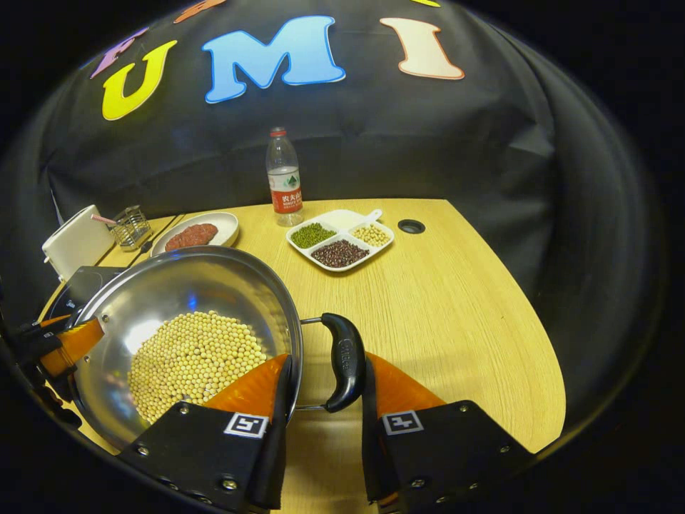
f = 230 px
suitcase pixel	no suitcase in this image
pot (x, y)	(183,285)
